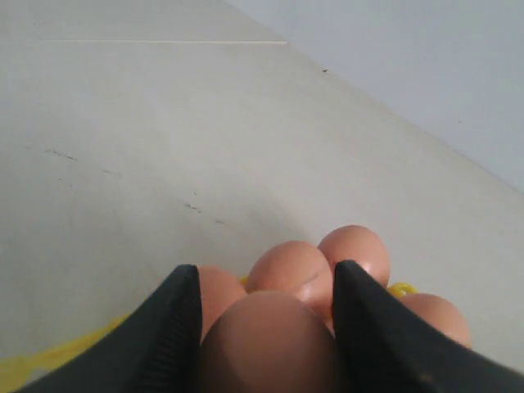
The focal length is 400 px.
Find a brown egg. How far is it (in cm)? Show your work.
Location: (352, 241)
Endpoints: (322, 240), (388, 261)
Size in the image = √((388 − 322)² + (261 − 240)²) = 69 px
Physical size ≈ 3.7 cm
Depth = focal length × physical size / size in the image = 400 × 3.7 / 69 = 21.4 cm
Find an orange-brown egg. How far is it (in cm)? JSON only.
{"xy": [221, 288], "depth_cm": 16.7}
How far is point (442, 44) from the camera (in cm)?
48.6
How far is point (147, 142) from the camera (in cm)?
37.9
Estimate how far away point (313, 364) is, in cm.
6.8
